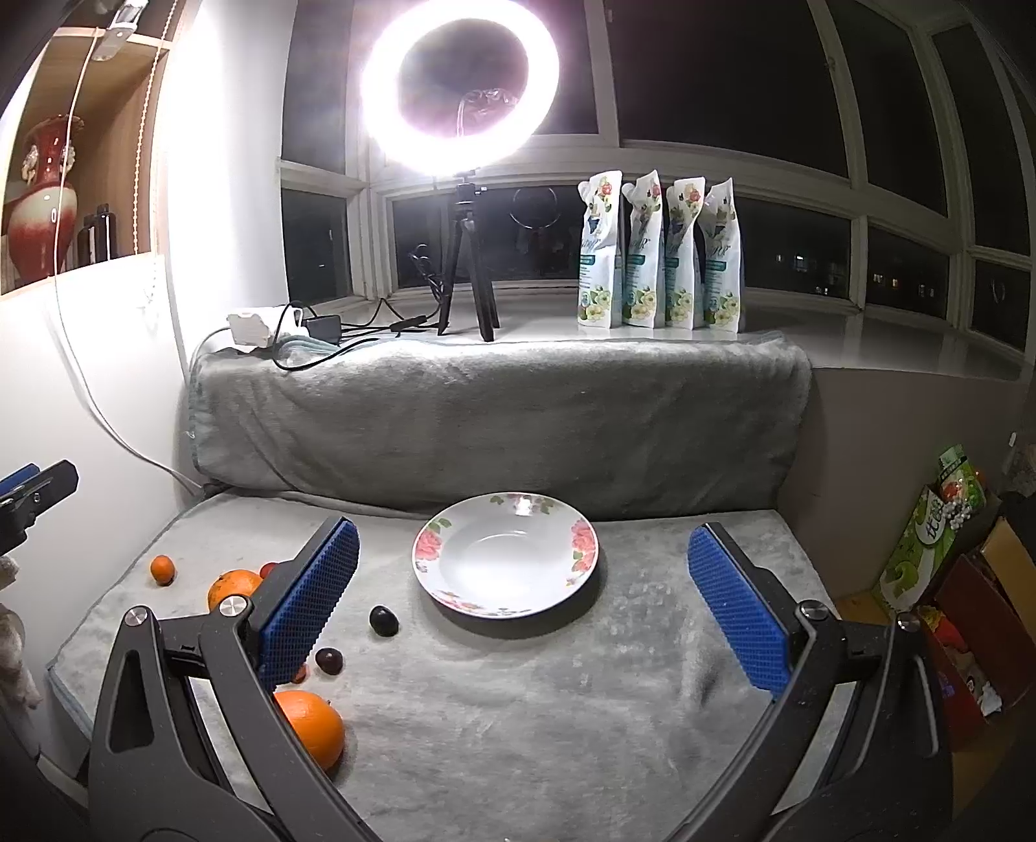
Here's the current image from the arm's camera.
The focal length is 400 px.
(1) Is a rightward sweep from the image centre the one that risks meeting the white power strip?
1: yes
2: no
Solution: 2
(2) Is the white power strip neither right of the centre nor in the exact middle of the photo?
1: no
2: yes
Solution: 2
